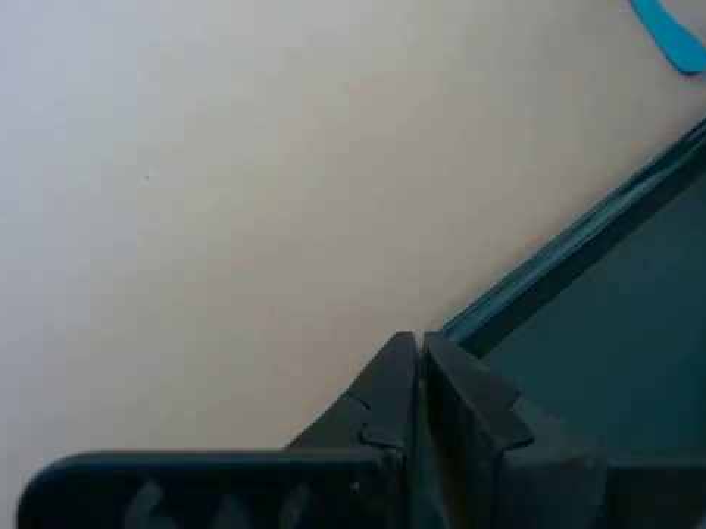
Question: In this picture, how far from the camera is the tray at column 608, row 221?
[A] 8.7 inches [B] 18.6 inches
Answer: [A] 8.7 inches

Question: What's the distance from my viewpoint to the counter at column 196, row 191?
[A] 5.6 inches [B] 2.3 inches [C] 8.9 inches [D] 3.6 inches
Answer: [C] 8.9 inches

Question: Let me know the depth of pixel column 387, row 163.
[A] 9.1 inches [B] 14.1 inches [C] 21.9 inches
Answer: [A] 9.1 inches

Question: how far away is pixel column 200, row 346 from the camera in this shot
[A] 18.2 inches [B] 8.3 inches
Answer: [B] 8.3 inches

Question: What is the distance between the camera and pixel column 409, row 159?
[A] 6.4 inches [B] 9.1 inches [C] 4.6 inches [D] 3.2 inches
Answer: [B] 9.1 inches

Question: At what distance from the camera does pixel column 511, row 340 appear?
[A] 8.4 inches [B] 24.9 inches [C] 4.9 inches [D] 14.5 inches
Answer: [A] 8.4 inches

Question: Pixel column 334, row 87 is how far from the camera?
[A] 28.7 inches [B] 5.3 inches [C] 9.4 inches [D] 16.4 inches
Answer: [C] 9.4 inches

